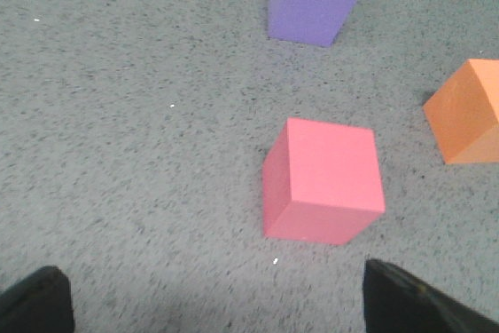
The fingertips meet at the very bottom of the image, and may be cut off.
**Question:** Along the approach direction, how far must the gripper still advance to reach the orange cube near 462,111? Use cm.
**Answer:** 25.2 centimetres ahead.

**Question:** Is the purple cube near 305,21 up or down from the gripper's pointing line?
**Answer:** Move up.

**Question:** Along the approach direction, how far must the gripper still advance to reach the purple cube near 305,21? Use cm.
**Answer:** 30.7 centimetres ahead.

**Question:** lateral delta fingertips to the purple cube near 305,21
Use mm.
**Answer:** It's 81 millimetres right.

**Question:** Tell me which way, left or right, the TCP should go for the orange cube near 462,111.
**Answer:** Should be right.

